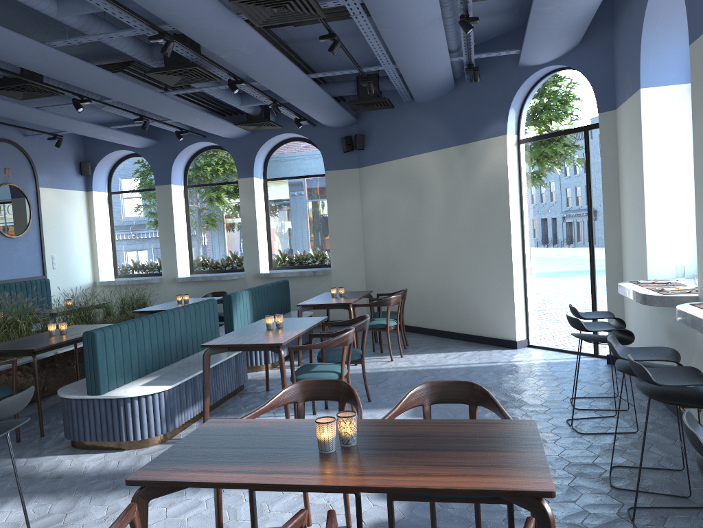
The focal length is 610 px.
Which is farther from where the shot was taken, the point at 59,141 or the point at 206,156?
the point at 206,156

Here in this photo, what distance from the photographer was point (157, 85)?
8.49m

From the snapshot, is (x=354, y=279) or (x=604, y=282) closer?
(x=604, y=282)

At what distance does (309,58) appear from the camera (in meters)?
7.99

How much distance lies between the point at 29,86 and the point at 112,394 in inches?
165

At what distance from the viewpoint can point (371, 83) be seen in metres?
7.37

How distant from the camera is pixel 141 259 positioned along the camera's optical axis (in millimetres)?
11818

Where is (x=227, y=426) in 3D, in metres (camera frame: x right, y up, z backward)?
(-0.54, -0.71, -2.67)

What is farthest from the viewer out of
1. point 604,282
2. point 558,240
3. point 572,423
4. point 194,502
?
point 558,240

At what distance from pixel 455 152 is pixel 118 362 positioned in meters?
5.29

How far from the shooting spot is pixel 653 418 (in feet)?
15.5

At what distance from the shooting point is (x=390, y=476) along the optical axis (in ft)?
6.62

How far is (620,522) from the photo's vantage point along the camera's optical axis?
10.3 feet

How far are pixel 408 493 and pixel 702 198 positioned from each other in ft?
10.4

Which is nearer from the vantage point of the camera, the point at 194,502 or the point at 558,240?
the point at 194,502

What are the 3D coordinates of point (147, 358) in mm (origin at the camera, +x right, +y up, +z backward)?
(-1787, -829, -5344)

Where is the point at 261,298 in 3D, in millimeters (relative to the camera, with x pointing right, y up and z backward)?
(-1202, -465, -8165)

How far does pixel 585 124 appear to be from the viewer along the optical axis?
22.4ft

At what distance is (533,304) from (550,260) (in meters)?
0.63

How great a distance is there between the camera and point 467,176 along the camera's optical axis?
8.18 m

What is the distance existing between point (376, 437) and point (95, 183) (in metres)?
10.6

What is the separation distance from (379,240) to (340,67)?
2850 millimetres

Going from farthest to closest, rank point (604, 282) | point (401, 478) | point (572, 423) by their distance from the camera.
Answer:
point (604, 282) → point (572, 423) → point (401, 478)
